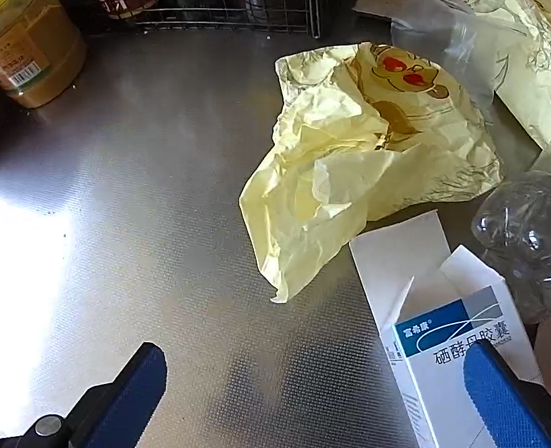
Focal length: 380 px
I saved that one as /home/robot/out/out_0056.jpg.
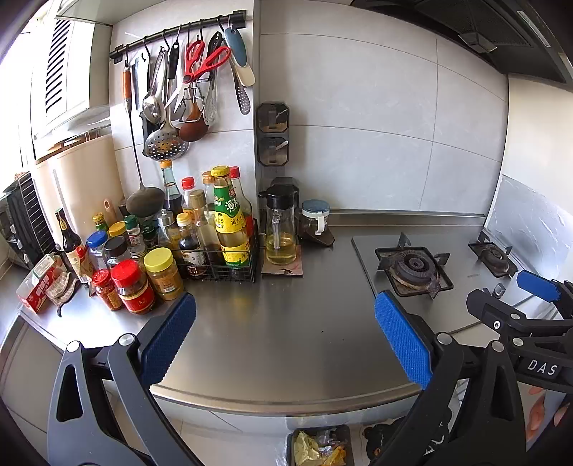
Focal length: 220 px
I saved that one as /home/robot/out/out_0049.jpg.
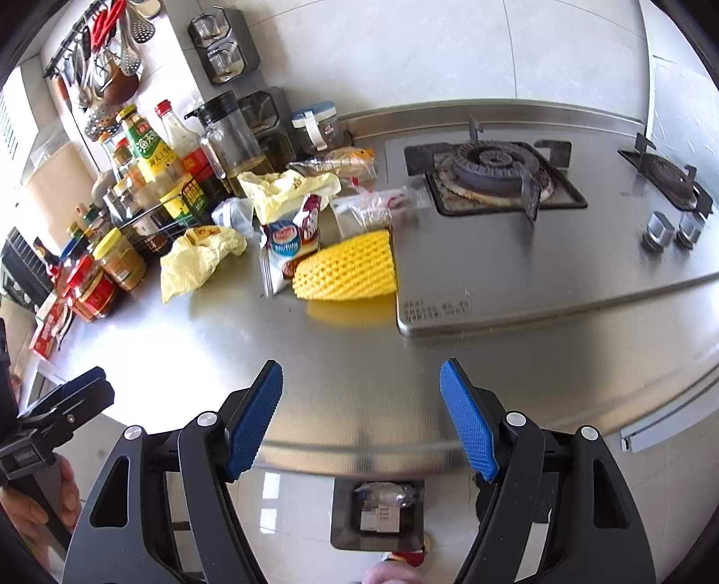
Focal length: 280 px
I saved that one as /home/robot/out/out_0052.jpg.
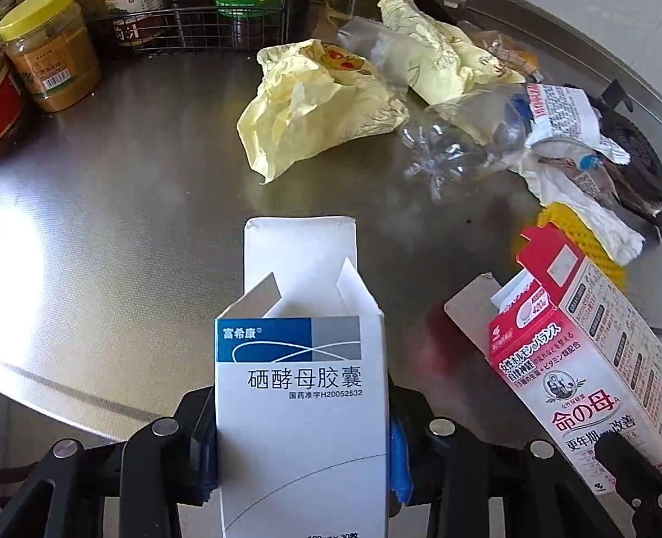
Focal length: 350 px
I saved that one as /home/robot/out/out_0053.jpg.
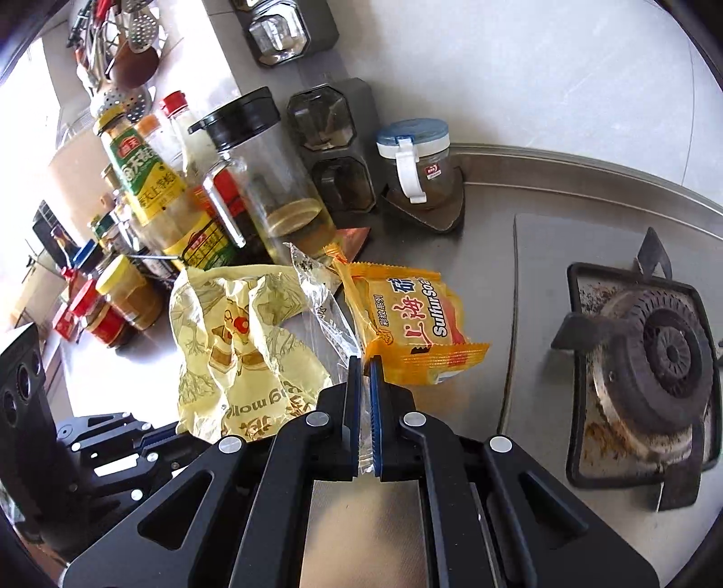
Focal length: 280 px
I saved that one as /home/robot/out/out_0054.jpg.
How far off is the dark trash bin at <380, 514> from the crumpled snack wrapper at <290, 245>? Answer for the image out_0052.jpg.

about 70.5 centimetres

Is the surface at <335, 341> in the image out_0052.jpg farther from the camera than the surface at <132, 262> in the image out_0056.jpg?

yes

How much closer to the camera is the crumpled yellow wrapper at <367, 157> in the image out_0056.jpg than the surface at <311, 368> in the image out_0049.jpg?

21.3 centimetres

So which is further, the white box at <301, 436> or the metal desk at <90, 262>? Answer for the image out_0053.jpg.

the metal desk

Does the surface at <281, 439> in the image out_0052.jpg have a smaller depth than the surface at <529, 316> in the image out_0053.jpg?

no

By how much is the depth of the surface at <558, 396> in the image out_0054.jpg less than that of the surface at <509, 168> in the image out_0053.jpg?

10.1 centimetres

